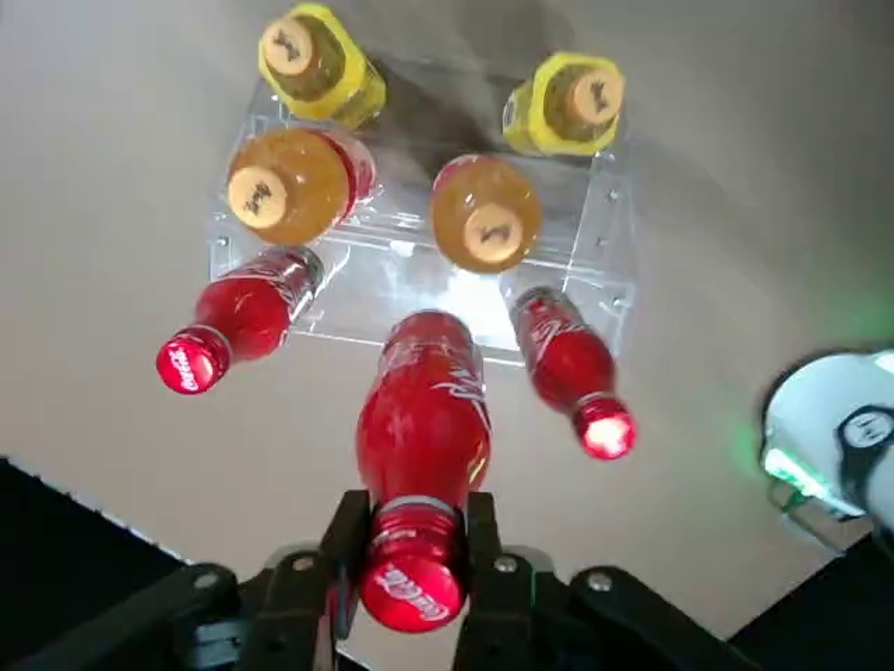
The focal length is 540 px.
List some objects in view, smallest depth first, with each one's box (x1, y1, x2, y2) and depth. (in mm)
orange juice bottle: [432, 155, 542, 273], 262 mm
orange juice bottle: [228, 129, 376, 245], 262 mm
yellow bottle: [258, 4, 386, 129], 305 mm
yellow bottle: [503, 52, 624, 155], 318 mm

